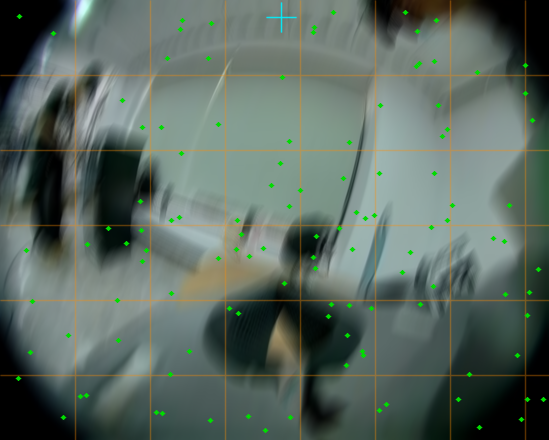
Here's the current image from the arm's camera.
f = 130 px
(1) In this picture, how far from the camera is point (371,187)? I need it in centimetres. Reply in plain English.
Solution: The camera is 91 cm from point (371,187).
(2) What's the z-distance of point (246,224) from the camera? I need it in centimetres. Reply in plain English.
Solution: Around 128 cm.
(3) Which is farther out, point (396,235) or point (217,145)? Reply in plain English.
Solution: Point (217,145) lies farther out.
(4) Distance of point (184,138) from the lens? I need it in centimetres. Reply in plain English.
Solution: I'd estimate 118 cm.
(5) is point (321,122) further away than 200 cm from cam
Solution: no
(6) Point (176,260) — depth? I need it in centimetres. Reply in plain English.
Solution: The depth is 110 cm.
